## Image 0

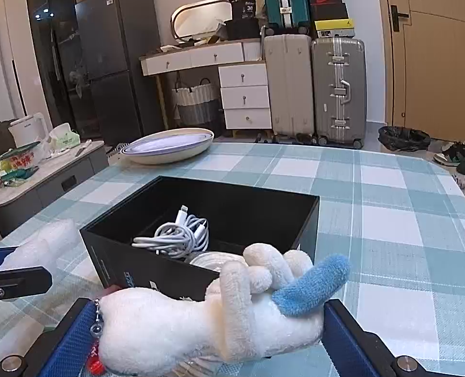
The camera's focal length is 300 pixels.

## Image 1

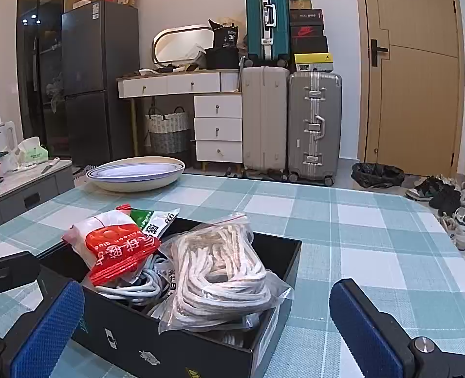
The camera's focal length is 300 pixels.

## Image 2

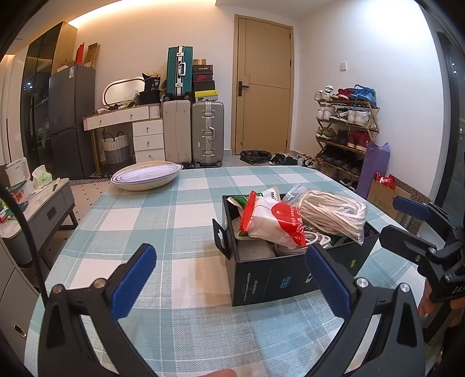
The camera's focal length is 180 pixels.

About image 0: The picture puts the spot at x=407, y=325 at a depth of 19.4 cm.
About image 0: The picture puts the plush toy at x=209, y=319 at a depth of 9.6 cm.
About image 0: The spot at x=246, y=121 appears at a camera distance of 211.7 cm.
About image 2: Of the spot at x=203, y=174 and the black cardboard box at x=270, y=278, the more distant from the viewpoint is the spot at x=203, y=174.
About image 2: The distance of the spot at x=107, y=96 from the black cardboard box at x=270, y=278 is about 263.8 cm.
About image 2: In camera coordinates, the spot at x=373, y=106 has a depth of 101.8 cm.
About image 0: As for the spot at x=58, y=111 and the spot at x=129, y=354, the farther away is the spot at x=58, y=111.
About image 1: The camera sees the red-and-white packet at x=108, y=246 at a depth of 18.9 cm.
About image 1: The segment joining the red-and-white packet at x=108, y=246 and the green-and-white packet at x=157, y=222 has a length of 6.4 cm.
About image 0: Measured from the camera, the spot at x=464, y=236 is 28.4 cm away.
